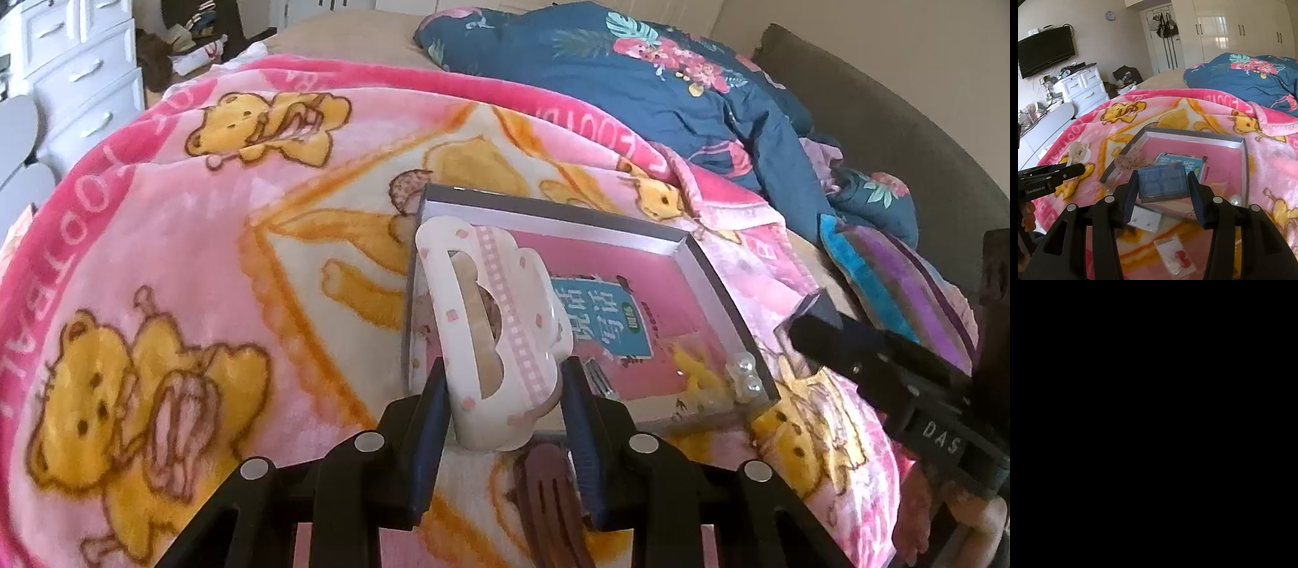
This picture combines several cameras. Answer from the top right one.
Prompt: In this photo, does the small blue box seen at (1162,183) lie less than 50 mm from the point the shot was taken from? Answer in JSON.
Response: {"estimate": false}

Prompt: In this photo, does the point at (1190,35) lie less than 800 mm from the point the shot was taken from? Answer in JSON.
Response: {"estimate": false}

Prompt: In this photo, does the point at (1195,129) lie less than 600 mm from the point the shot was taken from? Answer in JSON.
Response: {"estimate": true}

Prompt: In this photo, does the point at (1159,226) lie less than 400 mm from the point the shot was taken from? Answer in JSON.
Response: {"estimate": true}

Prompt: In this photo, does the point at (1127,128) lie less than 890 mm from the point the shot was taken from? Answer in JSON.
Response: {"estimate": true}

